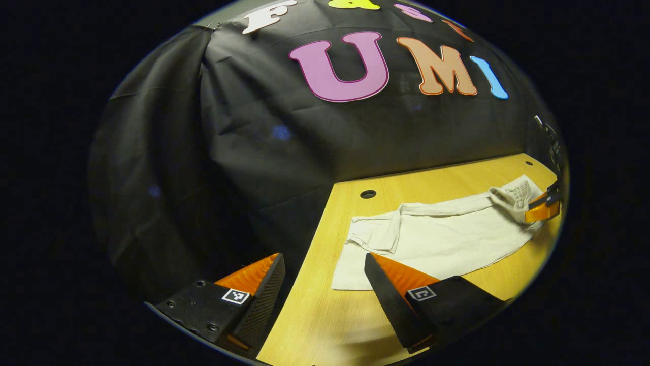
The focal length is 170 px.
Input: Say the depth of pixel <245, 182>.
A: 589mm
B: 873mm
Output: A: 589mm
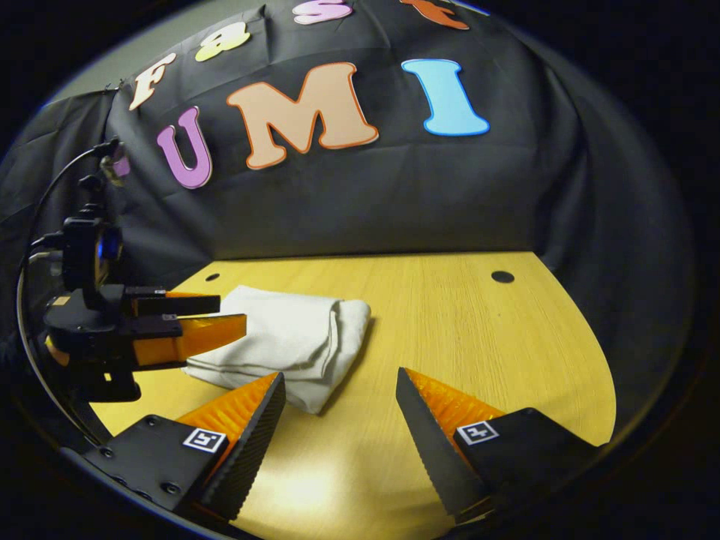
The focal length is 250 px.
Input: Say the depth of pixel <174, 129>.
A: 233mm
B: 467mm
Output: B: 467mm
